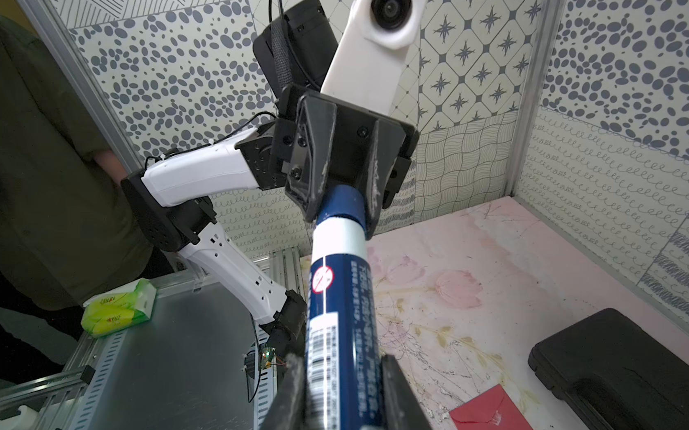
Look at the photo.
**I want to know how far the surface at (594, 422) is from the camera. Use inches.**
Approximately 16.6 inches.

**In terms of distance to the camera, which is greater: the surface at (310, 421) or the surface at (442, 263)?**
The surface at (442, 263).

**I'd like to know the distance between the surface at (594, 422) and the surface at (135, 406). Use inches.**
Approximately 32.2 inches.

